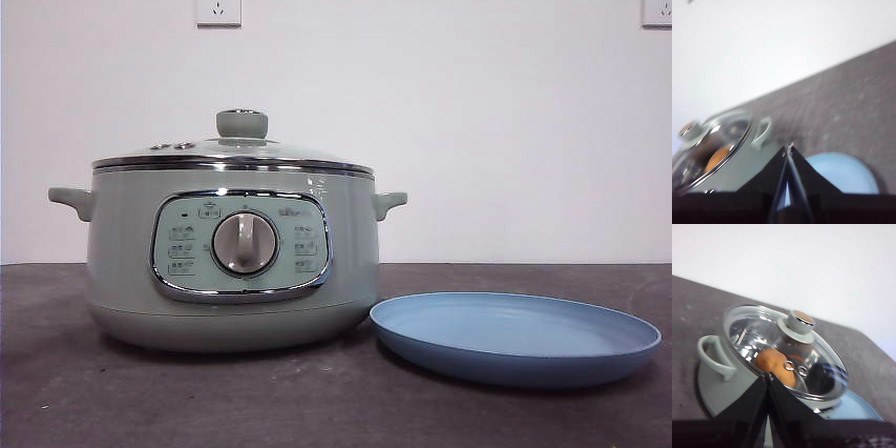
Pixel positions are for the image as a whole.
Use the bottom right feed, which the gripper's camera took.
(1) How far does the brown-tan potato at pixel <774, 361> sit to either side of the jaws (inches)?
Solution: Right: 0.5 in
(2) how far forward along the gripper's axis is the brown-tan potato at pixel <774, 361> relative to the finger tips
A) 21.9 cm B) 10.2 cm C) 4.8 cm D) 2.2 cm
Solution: A
